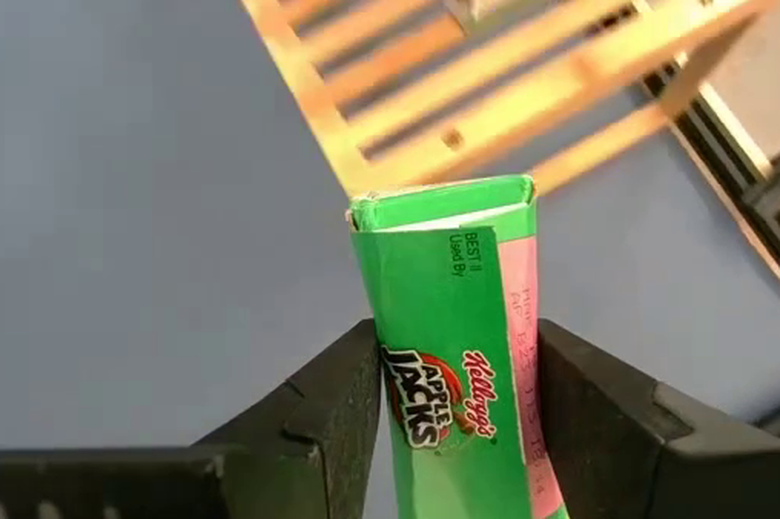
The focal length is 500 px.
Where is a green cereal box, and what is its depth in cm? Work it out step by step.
Pixel: (444, 235)
Edges: (385, 371), (536, 355)
Size in pixels = √((536 − 385)² + (371 − 355)²) = 152 px
Real size ≈ 2.9 cm
Depth = focal length × real size ÷ size in pixels = 500 × 2.9 ÷ 152 = 9.5 cm
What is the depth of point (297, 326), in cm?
40.6
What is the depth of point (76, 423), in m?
0.406
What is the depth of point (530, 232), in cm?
9.3
